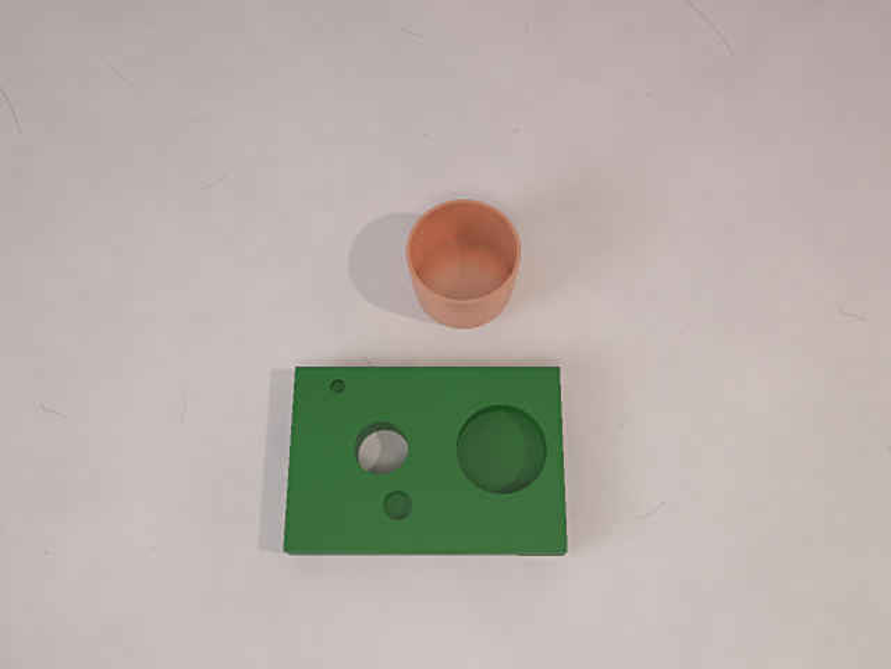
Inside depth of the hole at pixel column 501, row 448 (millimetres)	15
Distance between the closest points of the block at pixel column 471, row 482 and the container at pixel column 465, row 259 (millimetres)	29
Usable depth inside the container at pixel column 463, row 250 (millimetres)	43
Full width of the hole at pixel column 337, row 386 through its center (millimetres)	9
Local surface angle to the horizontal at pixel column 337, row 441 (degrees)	0
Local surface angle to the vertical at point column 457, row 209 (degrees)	2
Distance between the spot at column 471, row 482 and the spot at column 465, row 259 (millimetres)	144
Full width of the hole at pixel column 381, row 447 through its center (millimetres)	30
